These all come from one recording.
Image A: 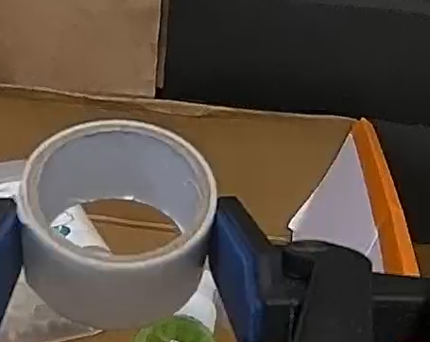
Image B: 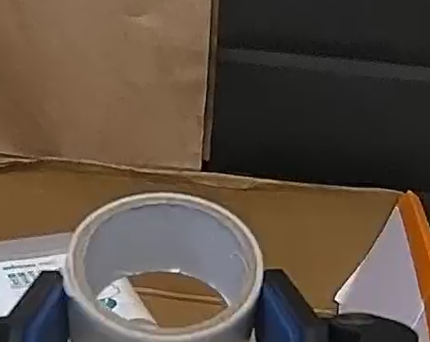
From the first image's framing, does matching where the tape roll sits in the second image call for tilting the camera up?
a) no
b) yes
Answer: b
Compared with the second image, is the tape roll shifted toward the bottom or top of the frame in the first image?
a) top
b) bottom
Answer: a
